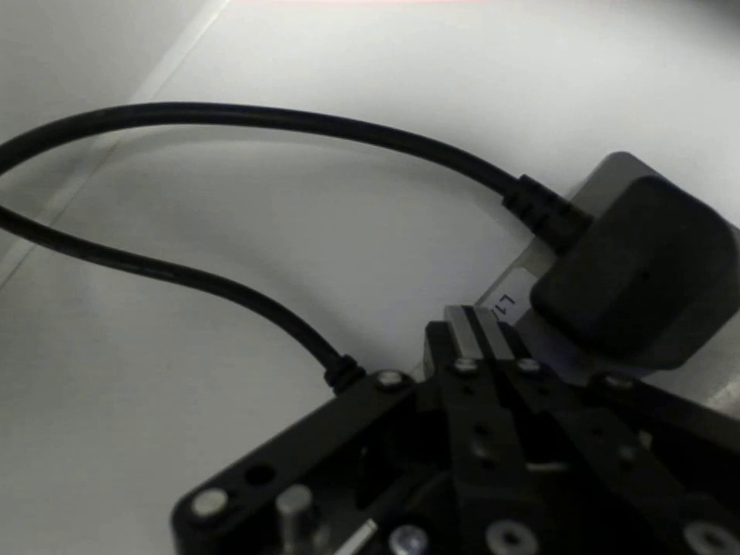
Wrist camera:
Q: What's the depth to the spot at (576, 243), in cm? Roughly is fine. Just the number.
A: 15
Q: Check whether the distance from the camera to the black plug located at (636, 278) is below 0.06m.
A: No.
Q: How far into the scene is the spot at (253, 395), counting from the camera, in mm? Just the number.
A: 197
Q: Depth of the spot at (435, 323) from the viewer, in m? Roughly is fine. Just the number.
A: 0.16
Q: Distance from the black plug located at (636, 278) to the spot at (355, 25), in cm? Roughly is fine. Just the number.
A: 14
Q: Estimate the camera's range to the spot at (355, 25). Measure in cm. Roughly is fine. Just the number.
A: 20
